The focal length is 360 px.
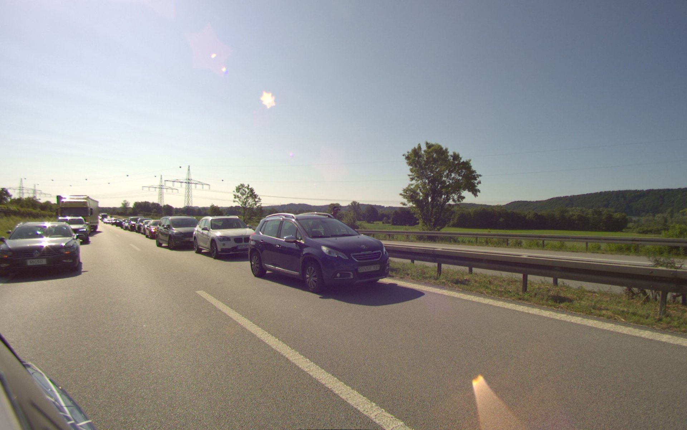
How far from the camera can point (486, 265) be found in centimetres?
680

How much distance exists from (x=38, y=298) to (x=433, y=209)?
28.1 meters

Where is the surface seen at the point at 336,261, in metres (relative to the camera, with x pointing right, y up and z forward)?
(-0.03, -0.85, 6.51)

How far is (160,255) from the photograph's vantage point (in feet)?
50.0

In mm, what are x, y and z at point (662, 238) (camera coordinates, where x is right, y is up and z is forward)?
(13439, -1004, 14792)

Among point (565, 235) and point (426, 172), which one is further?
point (426, 172)

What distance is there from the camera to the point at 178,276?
9518 mm

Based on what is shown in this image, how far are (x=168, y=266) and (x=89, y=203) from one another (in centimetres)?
3204

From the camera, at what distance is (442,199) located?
100 ft

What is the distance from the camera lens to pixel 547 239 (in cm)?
1852

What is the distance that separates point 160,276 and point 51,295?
249cm

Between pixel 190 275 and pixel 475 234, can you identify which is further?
pixel 475 234

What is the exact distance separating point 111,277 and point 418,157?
25.3 metres

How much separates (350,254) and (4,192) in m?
64.3

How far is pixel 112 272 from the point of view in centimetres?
1019

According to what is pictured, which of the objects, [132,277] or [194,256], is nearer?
[132,277]

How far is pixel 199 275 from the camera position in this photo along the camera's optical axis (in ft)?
30.6

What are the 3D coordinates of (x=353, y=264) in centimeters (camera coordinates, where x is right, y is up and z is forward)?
(28, -90, 654)

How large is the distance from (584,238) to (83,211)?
4336 centimetres

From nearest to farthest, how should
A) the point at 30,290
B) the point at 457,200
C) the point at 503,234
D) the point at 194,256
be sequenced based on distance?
1. the point at 30,290
2. the point at 194,256
3. the point at 503,234
4. the point at 457,200

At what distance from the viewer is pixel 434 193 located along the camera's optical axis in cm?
3068

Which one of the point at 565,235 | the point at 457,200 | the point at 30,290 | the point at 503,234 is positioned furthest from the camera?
the point at 457,200

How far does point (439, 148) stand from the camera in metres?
30.2
